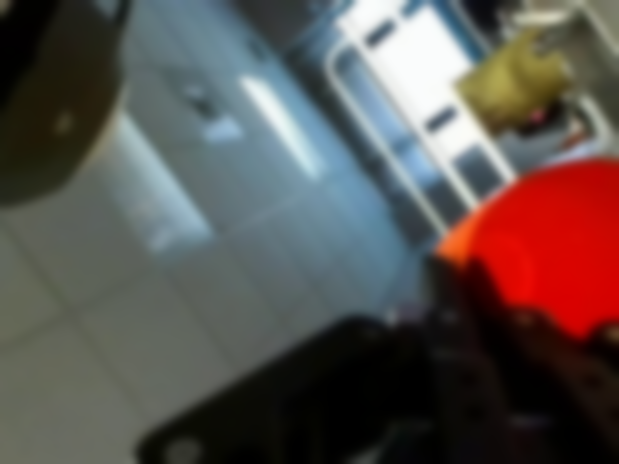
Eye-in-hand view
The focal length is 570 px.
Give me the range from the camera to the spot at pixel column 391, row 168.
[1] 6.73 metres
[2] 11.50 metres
1
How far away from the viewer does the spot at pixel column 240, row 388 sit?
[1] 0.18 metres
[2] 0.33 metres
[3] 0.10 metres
3
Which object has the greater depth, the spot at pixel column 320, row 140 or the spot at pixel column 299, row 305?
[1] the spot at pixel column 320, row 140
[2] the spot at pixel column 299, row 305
1
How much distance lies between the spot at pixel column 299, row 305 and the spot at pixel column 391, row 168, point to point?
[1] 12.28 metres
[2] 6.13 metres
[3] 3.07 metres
3
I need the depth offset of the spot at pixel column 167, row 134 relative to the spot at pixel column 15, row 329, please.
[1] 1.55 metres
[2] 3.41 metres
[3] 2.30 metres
1
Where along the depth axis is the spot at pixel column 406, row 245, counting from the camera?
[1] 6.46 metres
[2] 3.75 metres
1
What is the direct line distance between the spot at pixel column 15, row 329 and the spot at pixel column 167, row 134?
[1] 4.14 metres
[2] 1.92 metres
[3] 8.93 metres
2
